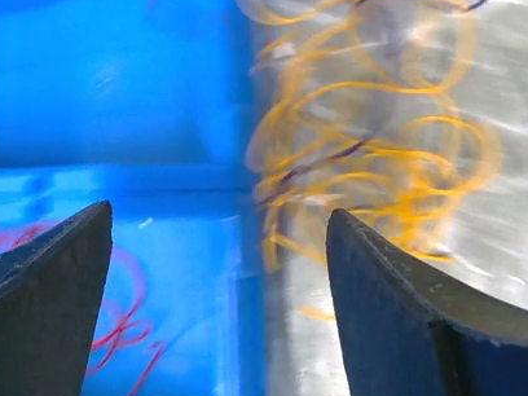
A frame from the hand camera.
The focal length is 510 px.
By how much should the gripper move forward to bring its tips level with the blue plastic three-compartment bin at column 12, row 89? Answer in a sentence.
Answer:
Projected onto the approach axis, the distance from the fingertips to the blue plastic three-compartment bin at column 12, row 89 comes to 189 millimeters.
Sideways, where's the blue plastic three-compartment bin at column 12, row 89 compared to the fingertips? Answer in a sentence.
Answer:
In the left-right direction, the blue plastic three-compartment bin at column 12, row 89 is displaced from the claw by 162 millimeters to the left.
